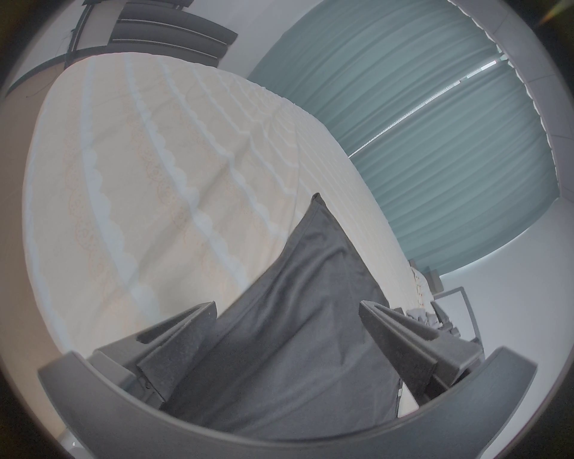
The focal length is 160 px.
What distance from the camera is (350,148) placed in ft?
4.362

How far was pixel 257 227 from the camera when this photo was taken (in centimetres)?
18.0

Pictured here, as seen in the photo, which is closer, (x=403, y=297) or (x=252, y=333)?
(x=252, y=333)

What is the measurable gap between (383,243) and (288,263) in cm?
63.1

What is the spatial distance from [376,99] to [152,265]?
5.896ft

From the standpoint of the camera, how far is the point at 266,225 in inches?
7.54

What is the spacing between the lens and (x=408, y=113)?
3.102 ft

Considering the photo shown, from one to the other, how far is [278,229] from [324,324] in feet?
0.463

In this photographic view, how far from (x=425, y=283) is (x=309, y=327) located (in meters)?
1.551

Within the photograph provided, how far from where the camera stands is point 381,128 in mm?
1127

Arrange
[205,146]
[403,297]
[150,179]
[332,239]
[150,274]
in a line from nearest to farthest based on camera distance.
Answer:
1. [150,274]
2. [150,179]
3. [205,146]
4. [332,239]
5. [403,297]

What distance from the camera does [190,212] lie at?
0.424ft

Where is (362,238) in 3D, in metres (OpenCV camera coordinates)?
(0.225, 0.027, 0.432)

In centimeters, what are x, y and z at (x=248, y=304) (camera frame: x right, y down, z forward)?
(-3.4, 6.8, 13.1)

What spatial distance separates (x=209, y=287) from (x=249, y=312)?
0.043m

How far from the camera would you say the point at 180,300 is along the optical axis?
0.320 ft

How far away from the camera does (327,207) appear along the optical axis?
1.034ft

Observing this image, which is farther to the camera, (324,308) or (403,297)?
(403,297)

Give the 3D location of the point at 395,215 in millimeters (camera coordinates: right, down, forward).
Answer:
(1109, -148, 1369)

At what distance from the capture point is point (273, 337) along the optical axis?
12.9cm

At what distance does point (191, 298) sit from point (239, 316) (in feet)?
0.143

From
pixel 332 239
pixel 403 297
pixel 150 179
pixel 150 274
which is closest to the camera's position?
pixel 150 274
